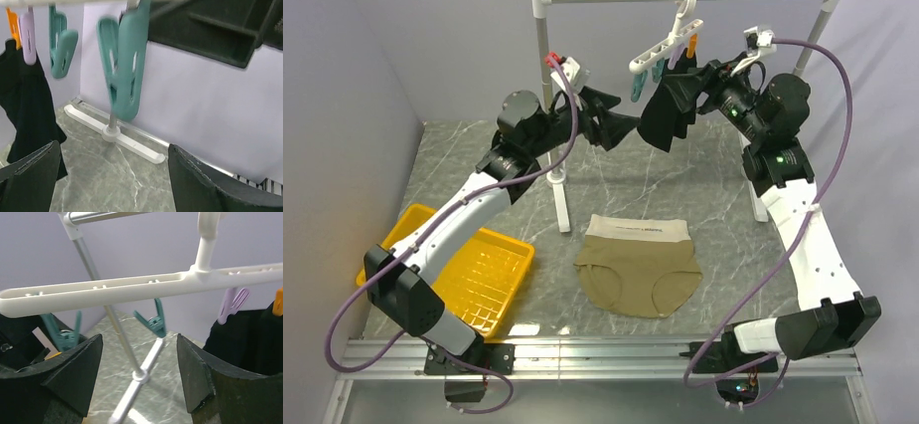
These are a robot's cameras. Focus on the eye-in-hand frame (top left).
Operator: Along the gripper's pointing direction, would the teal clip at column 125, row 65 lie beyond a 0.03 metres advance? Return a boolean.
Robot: False
